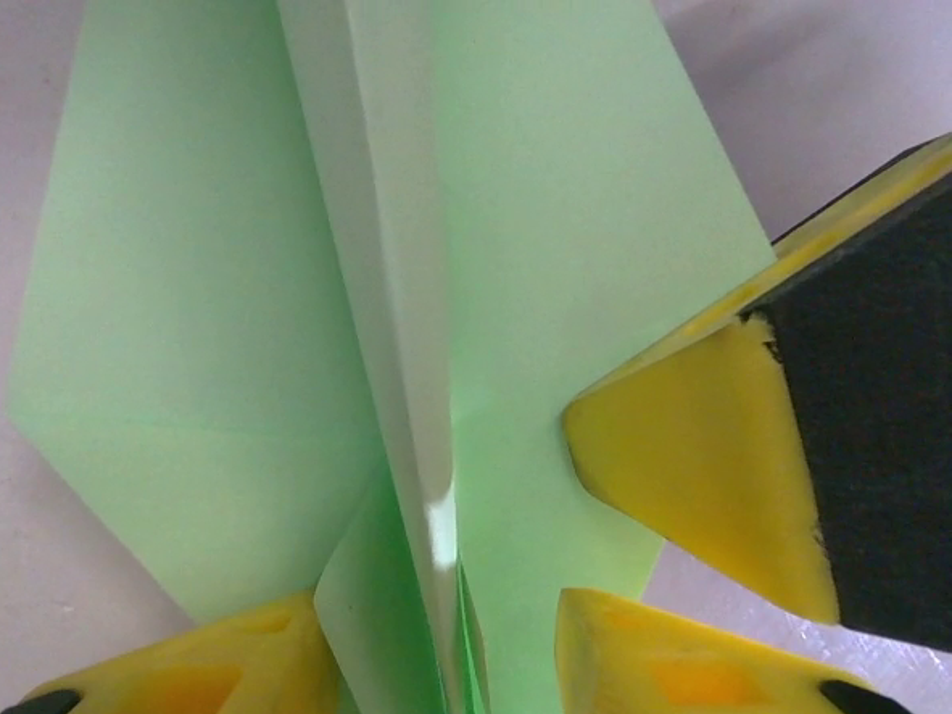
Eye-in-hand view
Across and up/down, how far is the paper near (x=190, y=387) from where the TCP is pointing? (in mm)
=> 38 left; 31 up
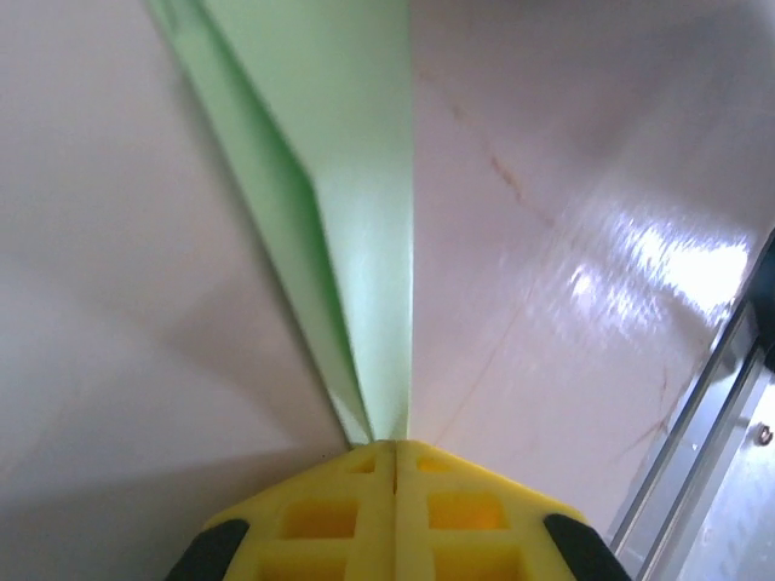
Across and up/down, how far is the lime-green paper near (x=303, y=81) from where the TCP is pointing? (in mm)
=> 15 left; 69 up
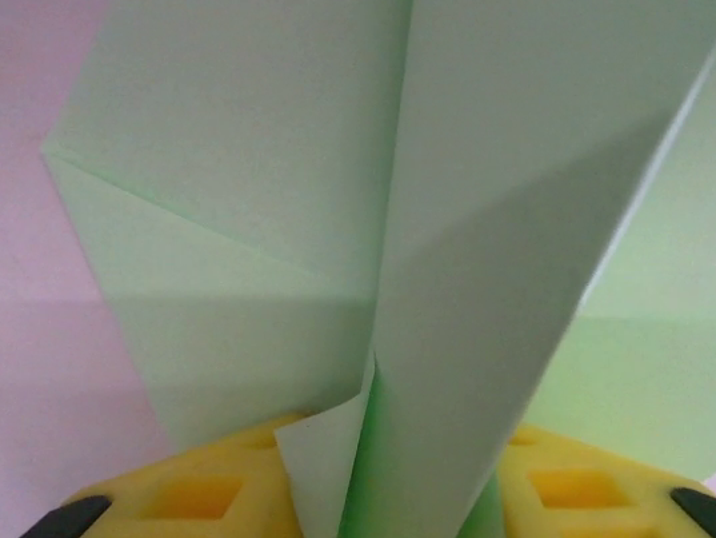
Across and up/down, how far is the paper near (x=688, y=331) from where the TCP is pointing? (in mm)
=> 56 right; 15 up
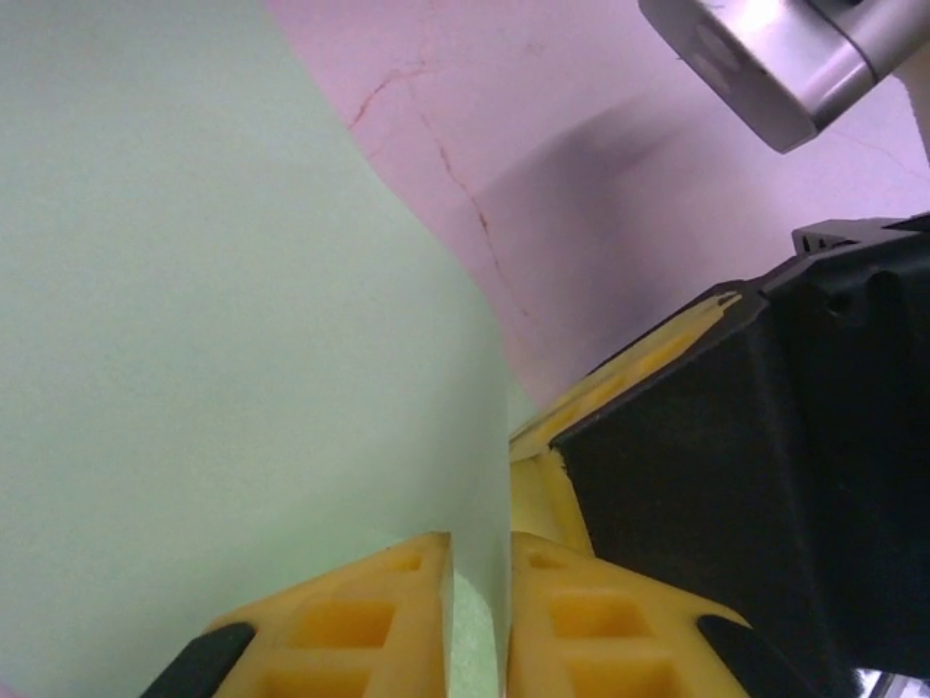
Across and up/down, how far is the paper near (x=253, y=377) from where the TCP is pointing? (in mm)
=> 40 left; 23 up
